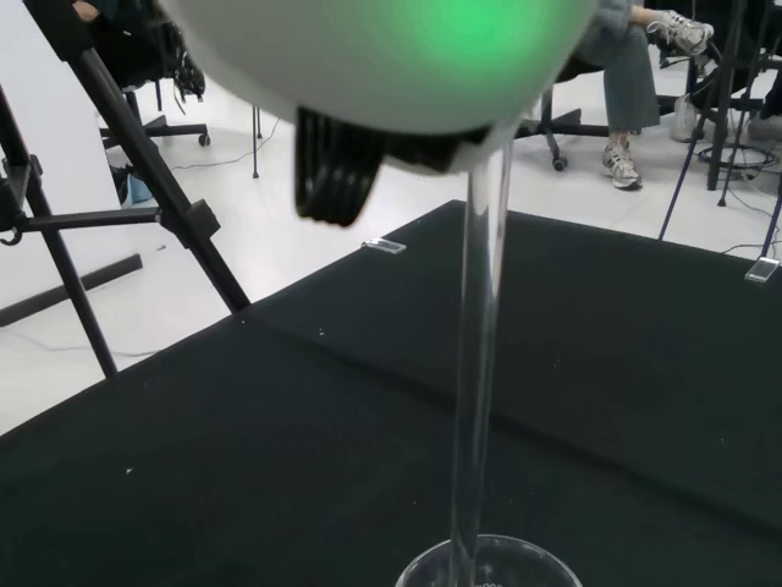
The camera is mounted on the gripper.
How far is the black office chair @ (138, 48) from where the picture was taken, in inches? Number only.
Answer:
141.2
